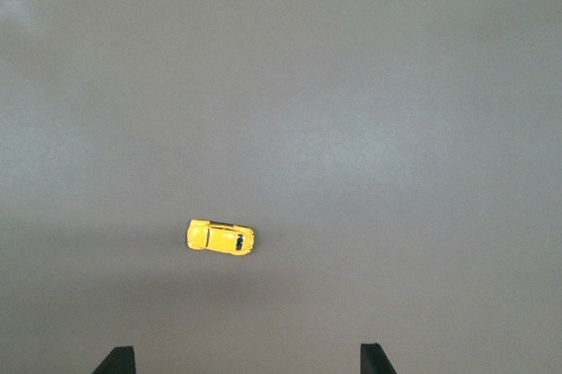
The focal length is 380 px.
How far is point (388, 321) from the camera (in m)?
0.619
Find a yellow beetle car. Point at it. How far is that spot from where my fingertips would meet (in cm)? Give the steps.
Where the fingertips would meet: pixel (249, 350), depth ≈ 16.4 cm
Yellow beetle car: pixel (221, 237), depth ≈ 57.9 cm
Ahead = object depth - fingertip depth = 57.9 - 16.4 = 41.5 cm
Right of the fingertips ≈ -7.0 cm
Down from the fingertips ≈ -2.0 cm
Straight-line distance = √(ahead² + right² + down²) = √(41.5² + (-7.0)² + (-2.0)²) = 42.1 cm
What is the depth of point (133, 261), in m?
0.624
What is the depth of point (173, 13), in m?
0.595
